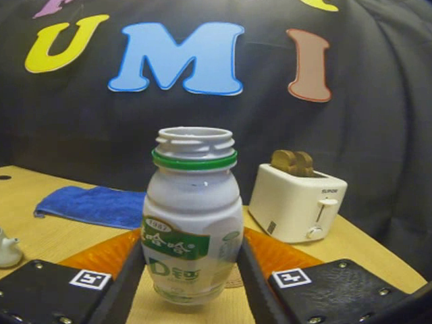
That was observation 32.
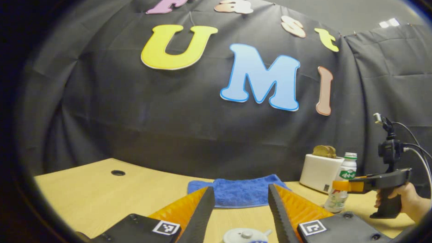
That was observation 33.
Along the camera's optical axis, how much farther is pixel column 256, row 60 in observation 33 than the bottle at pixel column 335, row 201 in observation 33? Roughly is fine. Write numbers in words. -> three hundred eighty-eight millimetres
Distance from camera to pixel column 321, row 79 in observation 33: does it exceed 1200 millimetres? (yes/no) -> no
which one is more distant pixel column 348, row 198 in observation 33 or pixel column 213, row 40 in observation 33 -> pixel column 213, row 40 in observation 33
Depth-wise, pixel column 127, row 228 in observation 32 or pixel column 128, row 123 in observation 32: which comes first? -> pixel column 127, row 228 in observation 32
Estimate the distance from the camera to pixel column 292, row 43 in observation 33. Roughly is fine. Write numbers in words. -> six hundred sixty-nine millimetres
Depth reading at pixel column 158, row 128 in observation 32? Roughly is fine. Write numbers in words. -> five hundred sixty millimetres
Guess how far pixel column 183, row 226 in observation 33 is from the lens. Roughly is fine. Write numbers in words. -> seventy-seven millimetres
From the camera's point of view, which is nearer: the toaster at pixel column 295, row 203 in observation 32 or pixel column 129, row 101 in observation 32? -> the toaster at pixel column 295, row 203 in observation 32
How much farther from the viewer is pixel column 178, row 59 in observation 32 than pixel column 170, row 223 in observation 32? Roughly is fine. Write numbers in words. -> four hundred thirty-one millimetres
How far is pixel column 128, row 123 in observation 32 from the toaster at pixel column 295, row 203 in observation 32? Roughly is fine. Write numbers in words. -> four hundred sixty-two millimetres
